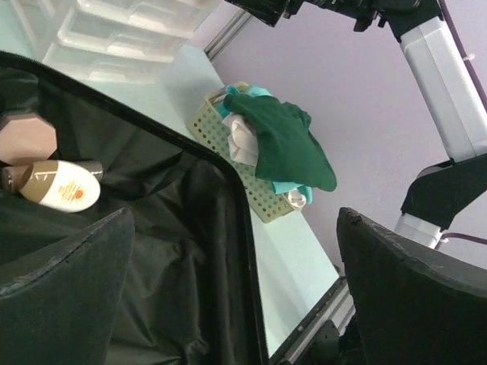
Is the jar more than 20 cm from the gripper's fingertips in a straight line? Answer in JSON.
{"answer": true}
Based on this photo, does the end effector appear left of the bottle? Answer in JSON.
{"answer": false}
